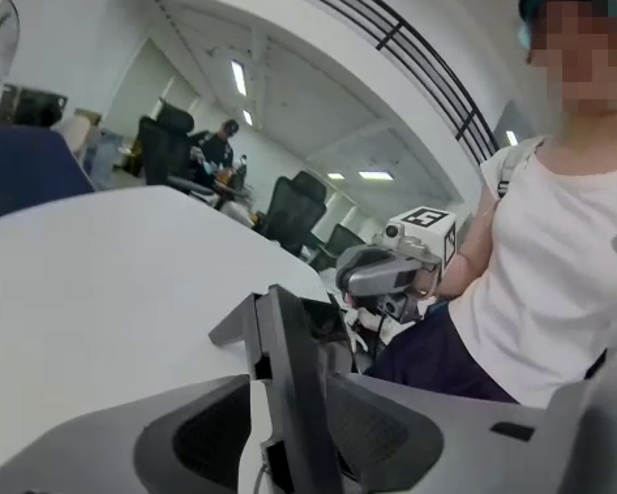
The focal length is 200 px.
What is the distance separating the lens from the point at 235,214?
4.40m

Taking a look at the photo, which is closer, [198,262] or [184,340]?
[184,340]

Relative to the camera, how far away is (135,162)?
2.94 m

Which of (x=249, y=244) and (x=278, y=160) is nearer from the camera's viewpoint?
(x=249, y=244)

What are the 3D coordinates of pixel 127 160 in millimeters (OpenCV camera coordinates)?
(-3471, -1868, 2907)

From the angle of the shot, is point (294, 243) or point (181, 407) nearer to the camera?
point (181, 407)

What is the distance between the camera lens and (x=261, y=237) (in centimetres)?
67.3

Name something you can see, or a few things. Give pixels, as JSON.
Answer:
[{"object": "black handset", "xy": [295, 428]}]

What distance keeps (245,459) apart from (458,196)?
3.53 meters

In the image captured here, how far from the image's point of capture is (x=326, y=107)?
3081 millimetres

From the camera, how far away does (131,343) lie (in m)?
0.12

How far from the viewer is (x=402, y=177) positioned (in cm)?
362.9

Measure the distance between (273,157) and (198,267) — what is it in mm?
5694

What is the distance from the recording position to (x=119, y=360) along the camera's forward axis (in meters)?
0.10

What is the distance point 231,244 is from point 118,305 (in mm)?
333

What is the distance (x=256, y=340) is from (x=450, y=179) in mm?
3185

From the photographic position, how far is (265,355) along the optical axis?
114 mm

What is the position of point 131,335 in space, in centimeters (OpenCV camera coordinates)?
(-16.7, 7.8, 13.1)
